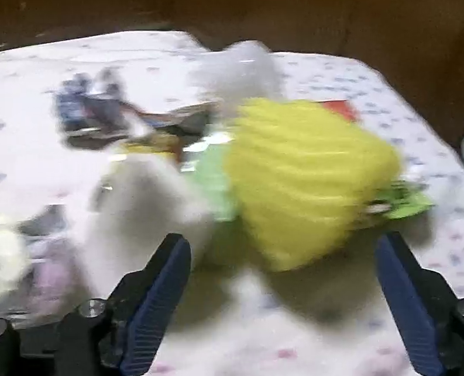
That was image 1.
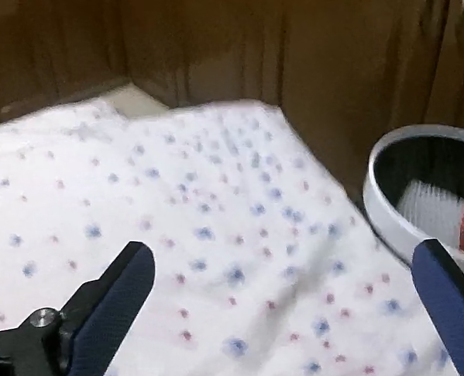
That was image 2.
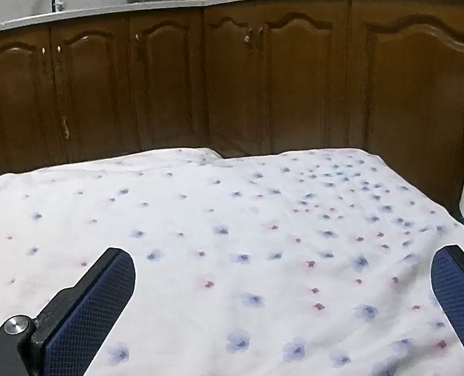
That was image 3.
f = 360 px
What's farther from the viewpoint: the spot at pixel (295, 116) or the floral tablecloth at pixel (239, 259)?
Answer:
spot at pixel (295, 116)
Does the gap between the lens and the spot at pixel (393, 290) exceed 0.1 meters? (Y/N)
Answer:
Y.
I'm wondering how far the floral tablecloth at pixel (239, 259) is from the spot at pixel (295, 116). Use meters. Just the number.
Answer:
0.935
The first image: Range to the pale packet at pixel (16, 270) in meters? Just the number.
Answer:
0.151
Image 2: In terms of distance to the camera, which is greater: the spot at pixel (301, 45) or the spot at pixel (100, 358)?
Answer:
spot at pixel (301, 45)
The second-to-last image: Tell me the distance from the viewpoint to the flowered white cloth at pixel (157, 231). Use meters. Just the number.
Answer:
0.300
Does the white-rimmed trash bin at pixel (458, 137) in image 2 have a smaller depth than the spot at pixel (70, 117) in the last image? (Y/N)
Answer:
Y.
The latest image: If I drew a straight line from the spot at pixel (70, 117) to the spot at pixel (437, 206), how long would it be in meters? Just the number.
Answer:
1.463
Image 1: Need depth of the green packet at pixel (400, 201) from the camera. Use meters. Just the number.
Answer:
0.227
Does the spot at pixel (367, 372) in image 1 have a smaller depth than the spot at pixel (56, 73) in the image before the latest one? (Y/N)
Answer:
Y.
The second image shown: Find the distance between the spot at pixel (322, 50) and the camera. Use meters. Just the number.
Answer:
0.743
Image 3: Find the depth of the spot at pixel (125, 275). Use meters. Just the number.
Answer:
0.102
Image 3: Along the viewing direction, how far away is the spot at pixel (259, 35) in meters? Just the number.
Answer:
1.203
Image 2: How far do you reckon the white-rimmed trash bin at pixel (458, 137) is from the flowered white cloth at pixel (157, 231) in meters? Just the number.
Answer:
0.334
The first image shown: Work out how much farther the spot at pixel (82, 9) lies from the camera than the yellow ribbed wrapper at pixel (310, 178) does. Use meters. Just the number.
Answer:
1.129
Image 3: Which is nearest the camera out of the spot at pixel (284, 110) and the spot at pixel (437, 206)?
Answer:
spot at pixel (437, 206)
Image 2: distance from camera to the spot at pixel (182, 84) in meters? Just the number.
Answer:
1.283
